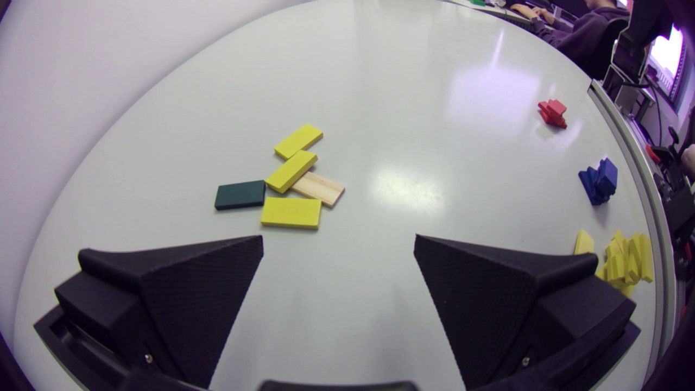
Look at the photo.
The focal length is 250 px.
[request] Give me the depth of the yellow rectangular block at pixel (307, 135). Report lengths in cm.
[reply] 21.8 centimeters.
